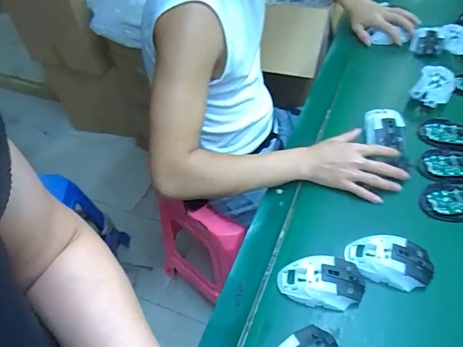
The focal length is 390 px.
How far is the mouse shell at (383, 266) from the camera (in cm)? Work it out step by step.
Edges: (346, 246), (434, 274)
True size ~ 13.2 cm
Size in the image = sqrt((434 - 346)**2 + (274 - 246)**2) = 92 px
Distance from the camera = focal length * true size / size in the image = 390 * 13.2 / 92 = 56.0 cm
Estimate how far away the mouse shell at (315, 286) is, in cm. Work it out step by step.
Edges: (277, 274), (365, 288)
True size ~ 12.4 cm
Size in the image = sqrt((365 - 277)**2 + (288 - 274)**2) = 89 px
Distance from the camera = focal length * true size / size in the image = 390 * 12.4 / 89 = 54.3 cm
